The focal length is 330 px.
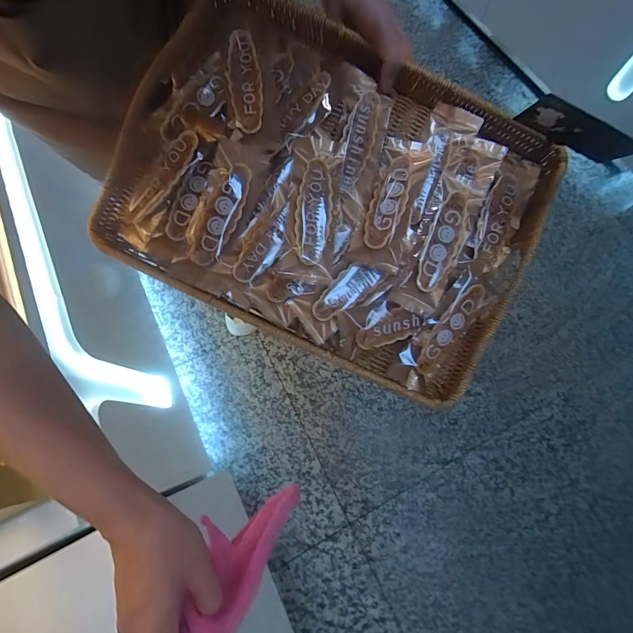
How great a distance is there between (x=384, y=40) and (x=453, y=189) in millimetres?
156

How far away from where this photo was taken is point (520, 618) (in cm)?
84.7

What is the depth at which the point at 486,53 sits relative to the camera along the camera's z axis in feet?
5.13

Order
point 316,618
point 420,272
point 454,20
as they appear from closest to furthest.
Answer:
point 420,272 < point 316,618 < point 454,20

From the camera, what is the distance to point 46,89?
39.3 centimetres

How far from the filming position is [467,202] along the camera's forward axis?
337 millimetres

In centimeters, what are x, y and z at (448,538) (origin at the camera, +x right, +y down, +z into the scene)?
(35.4, 59.5, 89.6)

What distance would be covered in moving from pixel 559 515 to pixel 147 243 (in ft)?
3.93

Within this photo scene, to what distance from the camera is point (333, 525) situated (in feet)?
2.95

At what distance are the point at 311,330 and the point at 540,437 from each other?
99.5 centimetres

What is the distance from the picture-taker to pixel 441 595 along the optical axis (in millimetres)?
859

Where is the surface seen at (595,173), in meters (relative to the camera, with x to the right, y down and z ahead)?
(1.109, -0.568, 1.328)

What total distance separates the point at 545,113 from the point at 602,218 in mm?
1329

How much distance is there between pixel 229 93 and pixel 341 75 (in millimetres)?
116

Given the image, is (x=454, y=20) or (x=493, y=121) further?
(x=454, y=20)

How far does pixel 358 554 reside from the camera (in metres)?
0.88

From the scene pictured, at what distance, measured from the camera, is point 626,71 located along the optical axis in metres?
1.17

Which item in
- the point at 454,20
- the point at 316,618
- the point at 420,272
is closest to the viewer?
the point at 420,272

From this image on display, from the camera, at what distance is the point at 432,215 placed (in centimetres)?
33.7

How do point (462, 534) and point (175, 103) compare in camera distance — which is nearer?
point (175, 103)

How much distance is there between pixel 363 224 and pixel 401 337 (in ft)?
0.39

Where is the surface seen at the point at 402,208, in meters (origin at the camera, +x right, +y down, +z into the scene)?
(0.084, -0.106, 0.326)

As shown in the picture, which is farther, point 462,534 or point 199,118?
point 462,534
